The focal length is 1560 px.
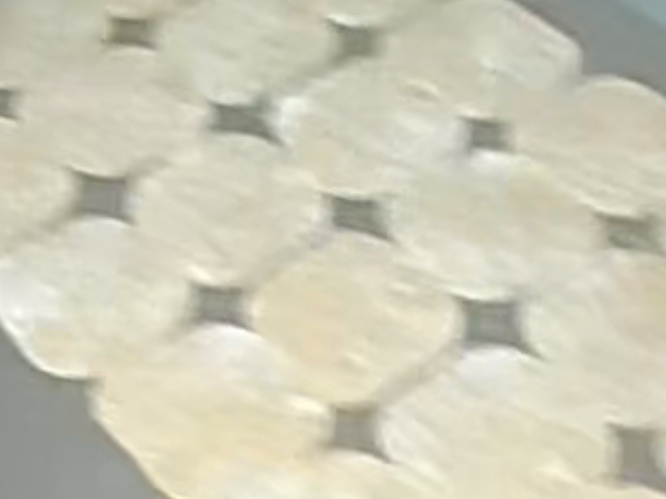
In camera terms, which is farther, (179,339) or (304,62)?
(304,62)

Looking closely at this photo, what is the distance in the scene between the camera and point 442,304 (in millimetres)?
674

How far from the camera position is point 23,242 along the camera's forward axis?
0.68m

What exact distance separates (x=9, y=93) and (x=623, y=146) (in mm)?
287

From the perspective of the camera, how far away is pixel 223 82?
75.4cm

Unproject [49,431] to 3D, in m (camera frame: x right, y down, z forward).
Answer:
(-0.113, 0.073, 0.617)

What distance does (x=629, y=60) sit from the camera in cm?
88.3

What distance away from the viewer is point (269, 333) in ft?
2.15

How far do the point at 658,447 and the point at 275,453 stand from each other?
148mm

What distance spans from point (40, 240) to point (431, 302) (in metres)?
0.17

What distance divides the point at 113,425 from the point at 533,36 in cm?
30.5

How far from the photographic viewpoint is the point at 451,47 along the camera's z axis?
781mm

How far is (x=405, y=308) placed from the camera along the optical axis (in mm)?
671

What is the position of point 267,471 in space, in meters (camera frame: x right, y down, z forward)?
(-0.026, 0.087, 0.613)

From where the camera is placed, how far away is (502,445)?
0.63 m

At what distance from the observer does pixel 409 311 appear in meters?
0.67

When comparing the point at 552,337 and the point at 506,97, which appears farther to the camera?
the point at 506,97

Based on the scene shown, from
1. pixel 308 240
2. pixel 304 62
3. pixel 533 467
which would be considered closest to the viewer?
pixel 533 467

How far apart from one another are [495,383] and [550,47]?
208 millimetres

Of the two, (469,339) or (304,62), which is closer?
(469,339)

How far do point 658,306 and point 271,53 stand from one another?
224 millimetres

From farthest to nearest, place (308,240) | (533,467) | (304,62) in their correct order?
1. (304,62)
2. (308,240)
3. (533,467)

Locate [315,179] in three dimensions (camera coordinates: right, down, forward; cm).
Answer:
(-0.8, -3.2, 71.9)
